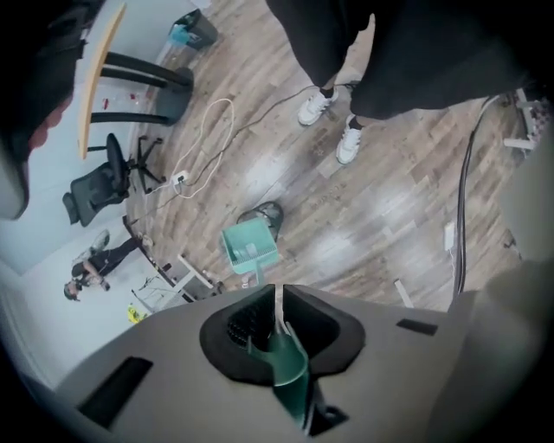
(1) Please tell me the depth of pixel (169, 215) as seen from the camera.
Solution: 118.8 cm
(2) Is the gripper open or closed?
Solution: The gripper looks closed around a green object.
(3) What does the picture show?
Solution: A fisheye view from a gripper holding a green object above a floor, with a green dustpan-like item, cables, an office chair and people nearby.
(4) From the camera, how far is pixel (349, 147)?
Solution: 58.2 cm
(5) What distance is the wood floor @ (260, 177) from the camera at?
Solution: 81.1 cm
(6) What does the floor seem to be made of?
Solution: Wood or wood-look planks.
